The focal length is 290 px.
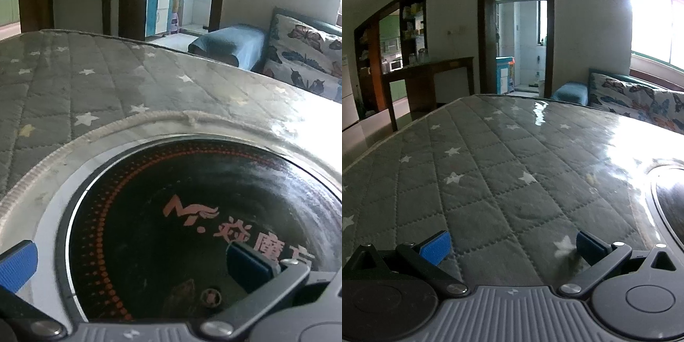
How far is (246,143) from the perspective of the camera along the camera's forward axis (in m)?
0.285

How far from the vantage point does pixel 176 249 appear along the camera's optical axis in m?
0.180

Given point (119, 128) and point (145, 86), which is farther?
point (145, 86)

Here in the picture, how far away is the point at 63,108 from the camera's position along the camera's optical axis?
0.300 m

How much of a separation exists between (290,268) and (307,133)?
273 mm

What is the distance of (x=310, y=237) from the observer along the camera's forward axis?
198 mm

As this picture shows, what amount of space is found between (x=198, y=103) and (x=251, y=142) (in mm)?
88

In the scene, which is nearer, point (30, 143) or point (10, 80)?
point (30, 143)

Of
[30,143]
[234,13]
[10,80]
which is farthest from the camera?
[234,13]

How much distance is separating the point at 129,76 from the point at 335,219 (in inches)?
12.19

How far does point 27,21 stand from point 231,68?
283.7 cm

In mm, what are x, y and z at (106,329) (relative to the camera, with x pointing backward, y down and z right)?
(-54, 33, -13)

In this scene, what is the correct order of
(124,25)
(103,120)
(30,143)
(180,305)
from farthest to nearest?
1. (124,25)
2. (103,120)
3. (30,143)
4. (180,305)

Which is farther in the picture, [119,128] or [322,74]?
[322,74]

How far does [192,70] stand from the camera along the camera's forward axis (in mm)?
429

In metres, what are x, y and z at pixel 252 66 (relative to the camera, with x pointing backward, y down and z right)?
(-1.369, -0.522, 0.418)

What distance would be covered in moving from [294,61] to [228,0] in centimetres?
68.7

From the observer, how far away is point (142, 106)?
1.047 feet

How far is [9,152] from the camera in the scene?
231mm

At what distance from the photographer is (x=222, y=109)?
0.335 m

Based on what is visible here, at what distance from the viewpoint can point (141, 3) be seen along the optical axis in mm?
2208

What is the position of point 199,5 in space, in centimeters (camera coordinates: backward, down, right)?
(-358.4, -228.5, 46.8)

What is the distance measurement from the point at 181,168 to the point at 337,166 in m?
0.170
